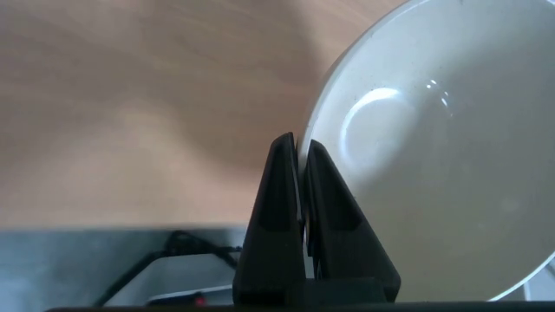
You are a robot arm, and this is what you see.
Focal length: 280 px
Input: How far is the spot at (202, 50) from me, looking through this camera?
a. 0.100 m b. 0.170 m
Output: b
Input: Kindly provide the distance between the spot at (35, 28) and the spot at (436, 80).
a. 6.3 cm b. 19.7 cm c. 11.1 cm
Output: b
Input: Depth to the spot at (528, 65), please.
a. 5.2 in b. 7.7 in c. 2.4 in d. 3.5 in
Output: a
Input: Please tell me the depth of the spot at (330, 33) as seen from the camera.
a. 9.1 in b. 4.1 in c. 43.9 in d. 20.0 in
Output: a
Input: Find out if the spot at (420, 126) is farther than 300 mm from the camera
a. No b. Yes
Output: a
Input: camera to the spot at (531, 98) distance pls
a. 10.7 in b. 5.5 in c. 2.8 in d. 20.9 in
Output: b
